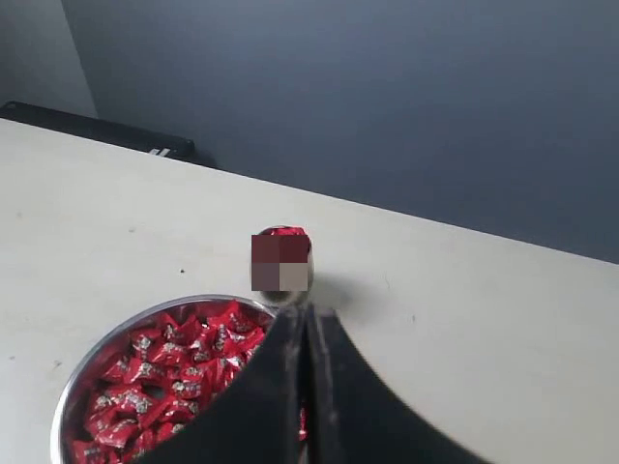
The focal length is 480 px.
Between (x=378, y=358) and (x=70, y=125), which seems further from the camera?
(x=70, y=125)

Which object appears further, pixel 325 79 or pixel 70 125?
pixel 70 125

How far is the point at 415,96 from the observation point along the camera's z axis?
2.878 ft

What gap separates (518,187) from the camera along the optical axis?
2.997 ft

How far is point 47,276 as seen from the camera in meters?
0.59

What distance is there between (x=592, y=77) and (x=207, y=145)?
82.1cm

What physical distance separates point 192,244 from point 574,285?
48.4cm

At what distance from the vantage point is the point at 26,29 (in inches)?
46.24

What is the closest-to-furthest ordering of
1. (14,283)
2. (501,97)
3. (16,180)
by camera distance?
(14,283) < (16,180) < (501,97)

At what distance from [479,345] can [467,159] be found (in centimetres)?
48.1

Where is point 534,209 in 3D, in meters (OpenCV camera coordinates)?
(0.438, -0.005, 0.930)

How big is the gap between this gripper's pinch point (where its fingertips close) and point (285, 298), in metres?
0.41

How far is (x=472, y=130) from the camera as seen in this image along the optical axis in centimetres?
87.6

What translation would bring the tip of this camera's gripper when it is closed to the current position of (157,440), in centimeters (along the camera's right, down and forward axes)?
(-12.8, 16.3, 28.9)

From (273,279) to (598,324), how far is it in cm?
37.3

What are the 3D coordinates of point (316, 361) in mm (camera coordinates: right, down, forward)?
(2, 28, 89)

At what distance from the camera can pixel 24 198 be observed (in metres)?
0.70

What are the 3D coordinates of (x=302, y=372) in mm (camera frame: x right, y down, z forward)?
(-1, 30, 90)

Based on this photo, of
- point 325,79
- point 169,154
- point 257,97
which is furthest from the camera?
point 169,154

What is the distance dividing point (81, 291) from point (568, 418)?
0.54 m

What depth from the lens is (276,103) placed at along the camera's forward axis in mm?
1015

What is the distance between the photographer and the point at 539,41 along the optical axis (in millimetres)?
748

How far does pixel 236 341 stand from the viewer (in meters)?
0.50

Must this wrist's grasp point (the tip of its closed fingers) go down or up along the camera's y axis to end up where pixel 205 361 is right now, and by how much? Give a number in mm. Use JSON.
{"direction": "down", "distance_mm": 119}

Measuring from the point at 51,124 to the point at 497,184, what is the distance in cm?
109.7

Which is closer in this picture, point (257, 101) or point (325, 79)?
point (325, 79)

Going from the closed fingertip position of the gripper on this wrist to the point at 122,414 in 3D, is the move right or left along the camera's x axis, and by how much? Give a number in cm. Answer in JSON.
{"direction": "left", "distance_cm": 16.5}
